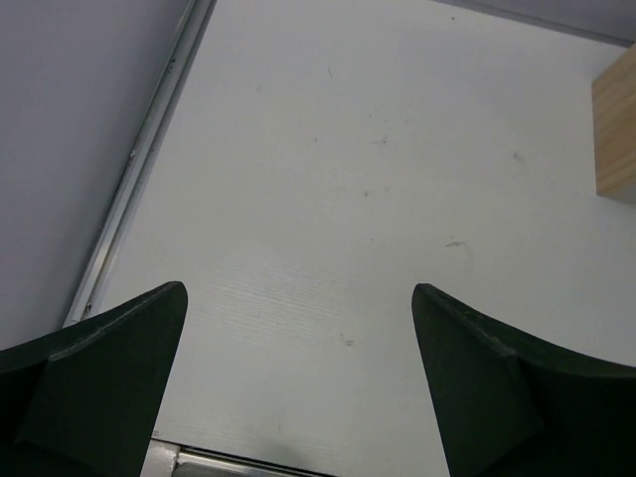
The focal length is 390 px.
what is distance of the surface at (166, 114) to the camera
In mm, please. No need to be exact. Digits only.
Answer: 532
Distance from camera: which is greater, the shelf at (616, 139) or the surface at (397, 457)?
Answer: shelf at (616, 139)
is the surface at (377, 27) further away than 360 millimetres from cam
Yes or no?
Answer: Yes
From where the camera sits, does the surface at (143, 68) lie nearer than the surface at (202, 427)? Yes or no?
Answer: No
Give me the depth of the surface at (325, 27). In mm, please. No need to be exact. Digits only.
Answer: 595
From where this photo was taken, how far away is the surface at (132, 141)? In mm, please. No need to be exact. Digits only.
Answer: 540
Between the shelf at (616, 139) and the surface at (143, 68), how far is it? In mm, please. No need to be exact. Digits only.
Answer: 663
